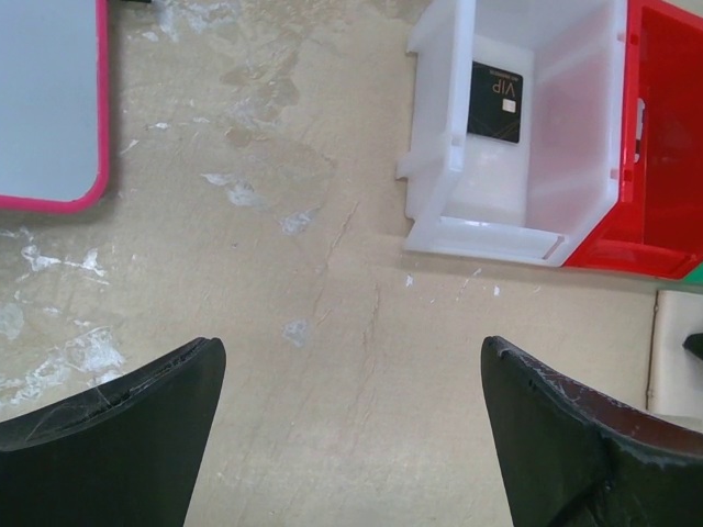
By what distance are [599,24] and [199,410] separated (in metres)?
0.331

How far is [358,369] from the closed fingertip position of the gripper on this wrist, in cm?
17.0

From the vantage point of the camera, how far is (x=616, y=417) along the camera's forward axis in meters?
0.080

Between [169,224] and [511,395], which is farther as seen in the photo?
[169,224]

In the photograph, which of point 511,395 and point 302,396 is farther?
point 302,396

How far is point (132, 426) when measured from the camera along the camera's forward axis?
9.3cm

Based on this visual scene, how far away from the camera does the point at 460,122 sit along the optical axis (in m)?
0.254

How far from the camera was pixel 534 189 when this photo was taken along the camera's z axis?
0.350 meters

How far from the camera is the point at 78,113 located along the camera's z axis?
241mm

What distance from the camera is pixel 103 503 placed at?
8.3 cm

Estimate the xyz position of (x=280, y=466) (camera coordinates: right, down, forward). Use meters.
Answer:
(-0.044, 0.127, 0.296)

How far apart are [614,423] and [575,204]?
26.1 centimetres

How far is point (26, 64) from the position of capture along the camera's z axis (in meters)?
0.220

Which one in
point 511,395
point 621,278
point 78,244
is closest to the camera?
point 511,395

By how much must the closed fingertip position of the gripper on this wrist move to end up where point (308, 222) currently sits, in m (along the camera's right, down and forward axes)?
(-0.027, -0.053, 0.157)

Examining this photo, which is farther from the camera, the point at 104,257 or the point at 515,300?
the point at 515,300

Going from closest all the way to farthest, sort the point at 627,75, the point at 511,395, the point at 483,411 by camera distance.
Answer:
1. the point at 511,395
2. the point at 627,75
3. the point at 483,411

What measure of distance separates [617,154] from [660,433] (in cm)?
26.0

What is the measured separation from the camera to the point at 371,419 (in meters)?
0.314

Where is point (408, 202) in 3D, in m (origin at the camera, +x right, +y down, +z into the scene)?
(0.038, -0.041, 0.317)

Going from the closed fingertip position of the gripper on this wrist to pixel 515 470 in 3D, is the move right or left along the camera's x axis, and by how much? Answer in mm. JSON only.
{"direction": "right", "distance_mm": 40}

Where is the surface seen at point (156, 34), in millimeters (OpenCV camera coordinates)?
(-114, -134, 282)

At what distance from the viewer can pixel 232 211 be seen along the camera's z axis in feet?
0.959

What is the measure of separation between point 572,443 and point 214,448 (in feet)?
0.822

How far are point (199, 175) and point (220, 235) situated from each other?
0.038 metres

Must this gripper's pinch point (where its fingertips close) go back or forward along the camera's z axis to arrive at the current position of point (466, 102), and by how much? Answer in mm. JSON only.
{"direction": "forward", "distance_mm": 108}

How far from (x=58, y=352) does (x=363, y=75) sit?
25.0cm
